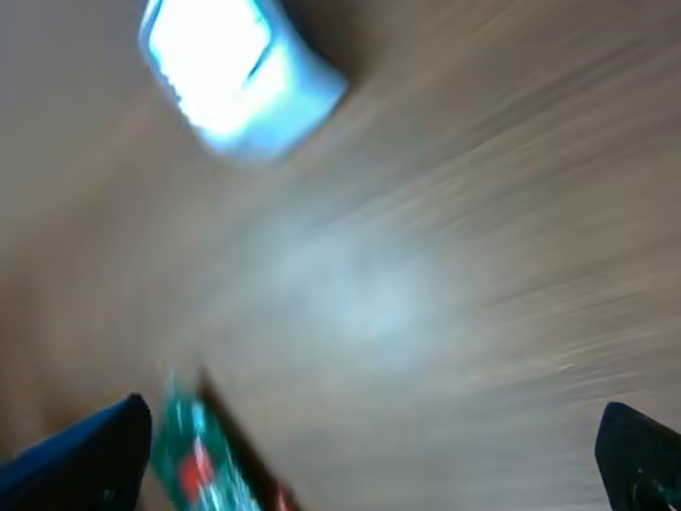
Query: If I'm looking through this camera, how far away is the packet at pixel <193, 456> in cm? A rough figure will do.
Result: 47 centimeters
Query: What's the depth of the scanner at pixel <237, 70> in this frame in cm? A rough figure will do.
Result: 32 centimeters
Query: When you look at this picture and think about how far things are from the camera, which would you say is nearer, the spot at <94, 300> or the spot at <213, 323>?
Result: The spot at <213, 323>
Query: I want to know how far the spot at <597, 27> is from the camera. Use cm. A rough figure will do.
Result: 25 centimeters
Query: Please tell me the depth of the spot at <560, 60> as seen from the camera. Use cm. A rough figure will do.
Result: 26 centimeters
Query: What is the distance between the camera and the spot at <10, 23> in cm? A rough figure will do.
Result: 38 centimeters
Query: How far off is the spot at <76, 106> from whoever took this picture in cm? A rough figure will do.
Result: 49 centimeters
